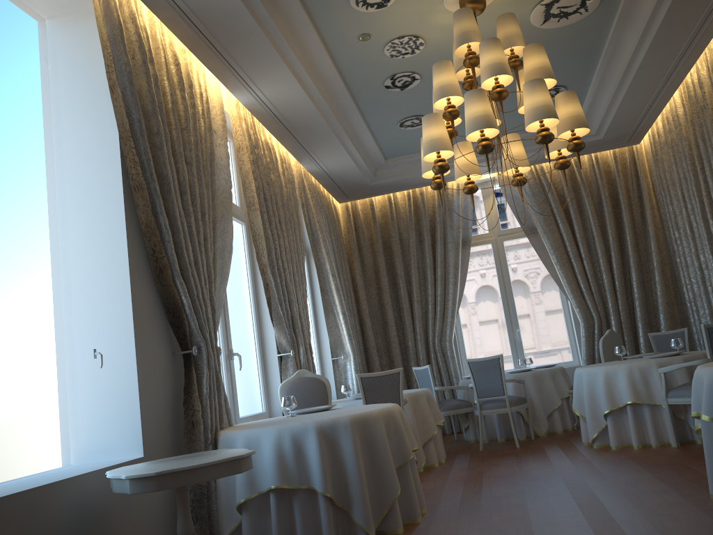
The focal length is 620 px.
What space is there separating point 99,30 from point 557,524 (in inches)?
178

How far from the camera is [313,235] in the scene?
9.01 metres

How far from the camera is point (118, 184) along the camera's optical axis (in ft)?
14.3

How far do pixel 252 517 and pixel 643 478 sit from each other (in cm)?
300

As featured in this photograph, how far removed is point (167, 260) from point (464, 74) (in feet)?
10.7

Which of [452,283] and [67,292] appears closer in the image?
[67,292]

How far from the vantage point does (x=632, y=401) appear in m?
6.10

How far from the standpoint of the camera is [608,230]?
9.70m

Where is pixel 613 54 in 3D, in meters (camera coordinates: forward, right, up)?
(7.07, 2.94, 2.43)

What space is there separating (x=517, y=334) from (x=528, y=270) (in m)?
6.77

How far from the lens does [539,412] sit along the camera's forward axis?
26.1 feet

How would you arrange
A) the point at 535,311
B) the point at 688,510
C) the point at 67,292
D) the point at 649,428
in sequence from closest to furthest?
1. the point at 688,510
2. the point at 67,292
3. the point at 649,428
4. the point at 535,311

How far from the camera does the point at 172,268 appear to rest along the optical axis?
4495 millimetres

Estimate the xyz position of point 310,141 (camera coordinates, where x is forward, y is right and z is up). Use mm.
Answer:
(7796, -585, 1587)

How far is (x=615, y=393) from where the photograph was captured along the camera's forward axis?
6335 mm

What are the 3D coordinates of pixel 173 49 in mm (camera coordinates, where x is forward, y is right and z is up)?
(5309, -1578, 1877)

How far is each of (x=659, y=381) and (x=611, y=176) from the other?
4.86 m

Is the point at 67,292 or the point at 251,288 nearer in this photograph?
the point at 67,292

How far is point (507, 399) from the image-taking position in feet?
24.4

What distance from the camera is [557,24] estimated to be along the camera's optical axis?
6.27 meters

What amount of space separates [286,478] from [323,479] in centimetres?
25

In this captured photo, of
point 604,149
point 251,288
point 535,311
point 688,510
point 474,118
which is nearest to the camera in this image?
point 688,510
